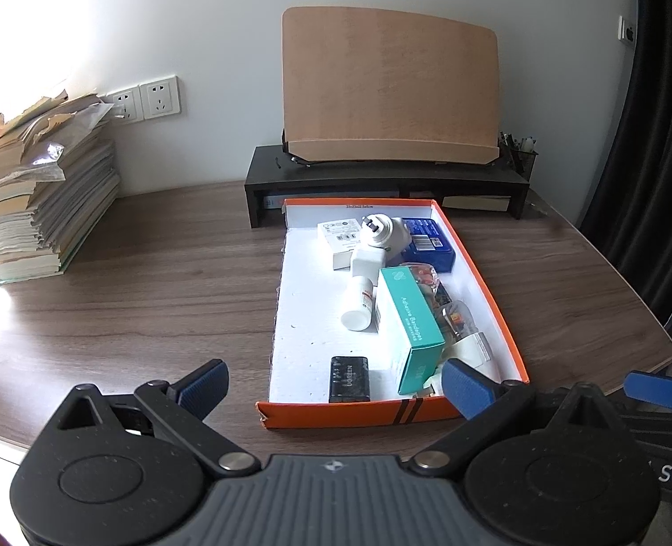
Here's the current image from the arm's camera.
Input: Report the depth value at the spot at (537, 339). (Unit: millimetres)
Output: Along the camera's viewing axis, the spot at (537, 339) is 339 millimetres out.
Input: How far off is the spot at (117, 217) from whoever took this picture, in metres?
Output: In camera coordinates, the spot at (117, 217) has a depth of 0.57 metres.
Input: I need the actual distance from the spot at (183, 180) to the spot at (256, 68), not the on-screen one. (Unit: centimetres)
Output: Measured point to point, the spot at (183, 180) and the spot at (256, 68) are 29 centimetres apart.
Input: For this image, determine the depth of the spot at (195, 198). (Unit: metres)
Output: Seen from the camera, the spot at (195, 198) lies at a depth of 0.61 metres.
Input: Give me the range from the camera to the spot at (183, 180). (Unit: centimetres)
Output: The spot at (183, 180) has a depth from the camera of 66 centimetres.
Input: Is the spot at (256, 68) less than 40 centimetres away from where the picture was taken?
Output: no
